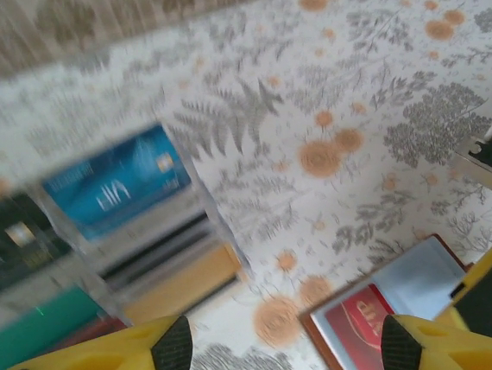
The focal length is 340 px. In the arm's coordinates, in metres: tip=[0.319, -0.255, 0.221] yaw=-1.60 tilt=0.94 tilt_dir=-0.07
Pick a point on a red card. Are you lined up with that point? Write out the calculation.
Red card: pixel (367, 324)
Spot straight below the gripper: (271, 368)
Offset right in the picture ≈ 0.080 m
Offset up in the picture ≈ 0.032 m
Picture right, in the arm's axes = (cos(yaw), sin(yaw)) = (cos(-1.60), sin(-1.60)) = (-0.029, -1.000)
Picture up, in the arm's axes = (-sin(yaw), cos(yaw)) = (1.000, -0.029)
Move = offset right · picture right + offset up · picture up = 0.080 · (-0.029, -1.000) + 0.032 · (1.000, -0.029) = (0.030, -0.081) m
Target = tip + move = (0.319, -0.255) + (0.030, -0.081) = (0.349, -0.336) m
Distance to move = √(0.030² + (-0.081)²) = 0.086 m
Lined up (within 0.02 m)? 0.086 ≥ 0.02, so no
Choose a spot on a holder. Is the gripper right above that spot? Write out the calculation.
Holder: pixel (423, 277)
Spot straight below the gripper: (271, 368)
Offset right in the picture ≈ 0.134 m
Offset up in the picture ≈ 0.072 m
Picture right, in the arm's axes = (cos(yaw), sin(yaw)) = (cos(-1.60), sin(-1.60)) = (-0.029, -1.000)
Picture up, in the arm's axes = (-sin(yaw), cos(yaw)) = (1.000, -0.029)
Move = offset right · picture right + offset up · picture up = 0.134 · (-0.029, -1.000) + 0.072 · (1.000, -0.029) = (0.068, -0.136) m
Target = tip + move = (0.319, -0.255) + (0.068, -0.136) = (0.387, -0.391) m
Distance to move = √(0.068² + (-0.136)²) = 0.152 m
Lined up (within 0.02 m)? 0.152 ≥ 0.02, so no
